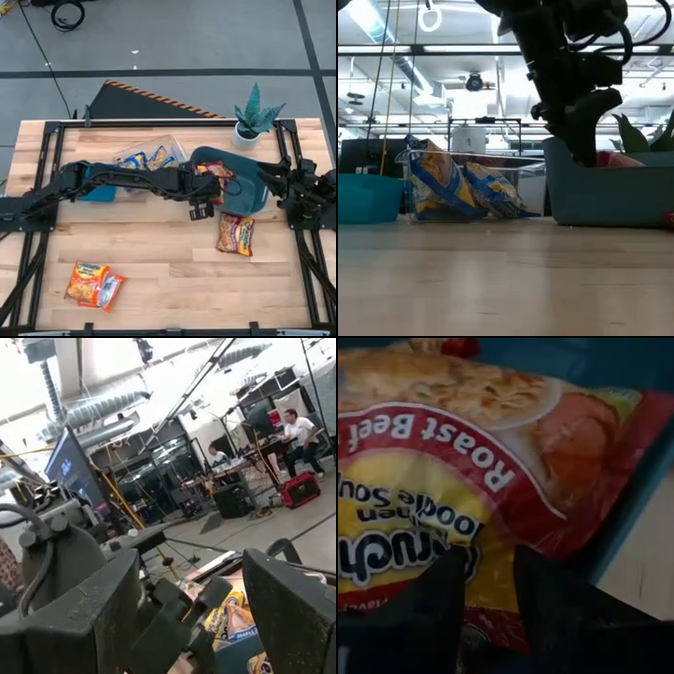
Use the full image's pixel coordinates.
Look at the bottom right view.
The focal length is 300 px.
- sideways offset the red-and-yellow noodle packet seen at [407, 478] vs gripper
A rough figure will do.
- Just about 3cm to the left.
